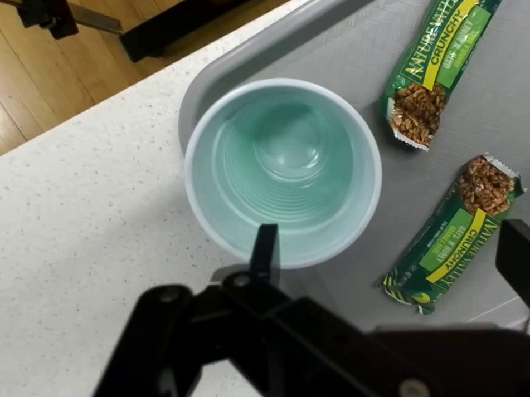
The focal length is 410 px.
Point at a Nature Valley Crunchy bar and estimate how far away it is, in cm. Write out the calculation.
Location: (468, 216)
Edges: (404, 303), (504, 166)
Size in the image = sqrt((504 - 404)**2 + (303 - 166)**2) = 170 px
Actual size ~ 13.2 cm
Depth = focal length * actual size / size in the image = 410 * 13.2 / 170 = 31.8 cm
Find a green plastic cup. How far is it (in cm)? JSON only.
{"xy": [282, 158], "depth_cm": 30.0}
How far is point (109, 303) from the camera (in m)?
0.346
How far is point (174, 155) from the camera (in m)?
0.311
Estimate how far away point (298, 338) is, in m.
0.084
